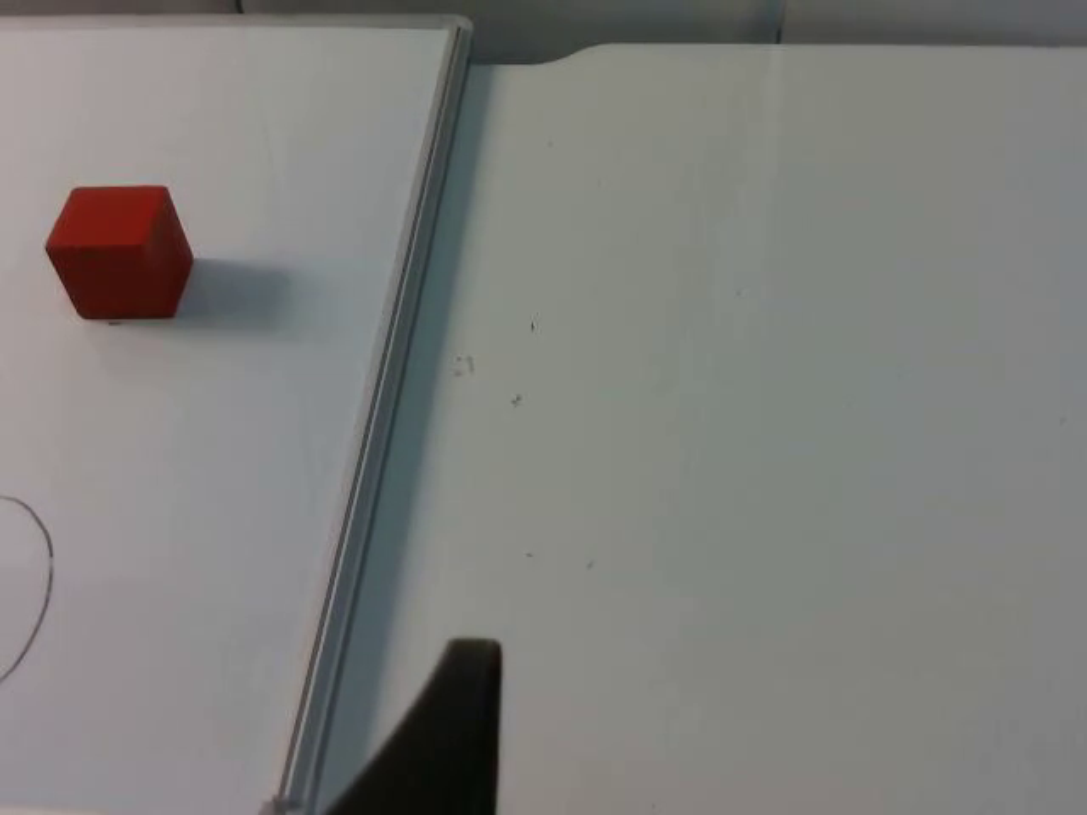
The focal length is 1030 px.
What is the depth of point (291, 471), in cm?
48.2
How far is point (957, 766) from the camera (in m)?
0.386
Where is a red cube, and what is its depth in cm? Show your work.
Position in the image: (118, 253)
Edges: (48, 254), (191, 250)
Size in the image = √((191 − 48)² + (254 − 250)²) = 143 px
Real size ≈ 7.1 cm
Depth = focal length × real size / size in the image = 1030 × 7.1 / 143 = 51.1 cm
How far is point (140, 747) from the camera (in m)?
0.398
